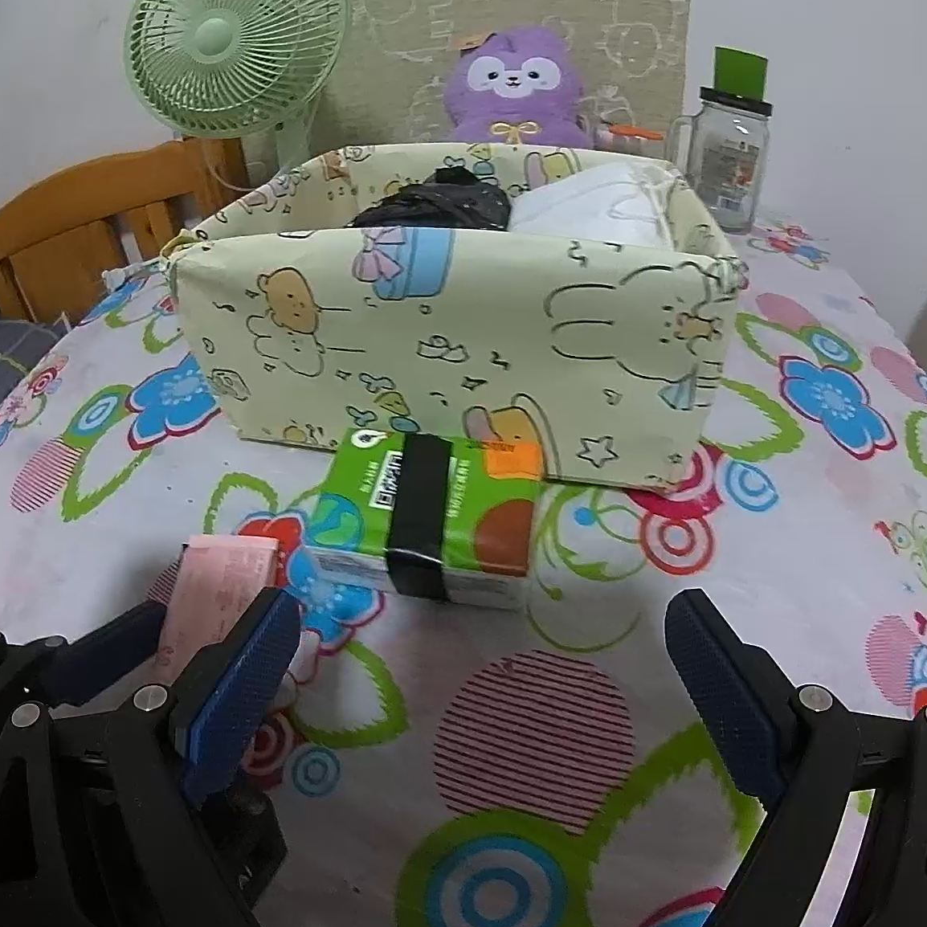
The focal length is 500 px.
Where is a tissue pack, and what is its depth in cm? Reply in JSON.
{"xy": [430, 520], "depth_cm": 15.1}
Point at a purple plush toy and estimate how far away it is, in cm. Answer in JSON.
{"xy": [518, 86], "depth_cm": 37.1}
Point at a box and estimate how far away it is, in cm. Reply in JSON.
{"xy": [462, 343], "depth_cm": 14.5}
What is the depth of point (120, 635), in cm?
11.9
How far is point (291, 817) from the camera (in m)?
0.108
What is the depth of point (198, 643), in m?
0.135
